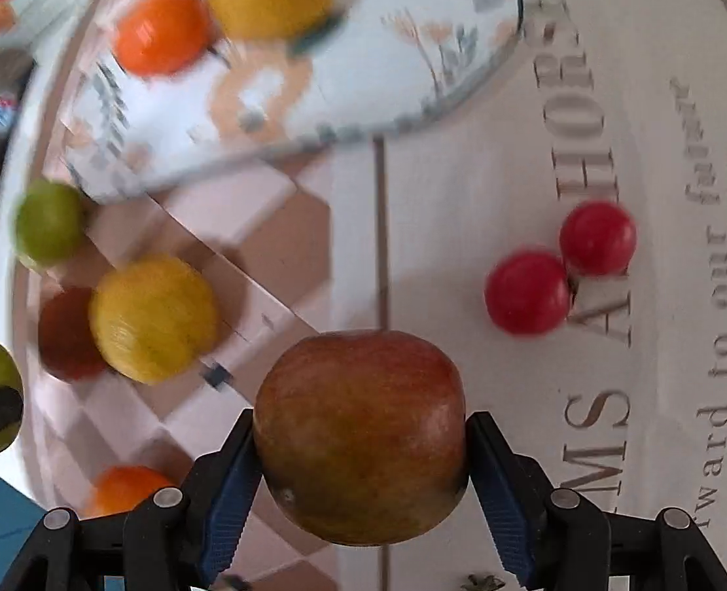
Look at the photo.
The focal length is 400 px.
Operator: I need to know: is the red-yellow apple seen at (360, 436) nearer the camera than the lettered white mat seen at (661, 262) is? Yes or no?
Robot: Yes.
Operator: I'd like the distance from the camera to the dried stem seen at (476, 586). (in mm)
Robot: Approximately 141 mm.
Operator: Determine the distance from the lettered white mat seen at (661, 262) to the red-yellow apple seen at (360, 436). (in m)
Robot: Approximately 0.139 m.
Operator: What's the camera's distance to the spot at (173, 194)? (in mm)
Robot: Approximately 204 mm.
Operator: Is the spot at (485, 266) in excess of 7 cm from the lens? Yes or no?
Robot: Yes.
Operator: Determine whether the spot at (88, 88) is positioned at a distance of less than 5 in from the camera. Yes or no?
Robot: No.
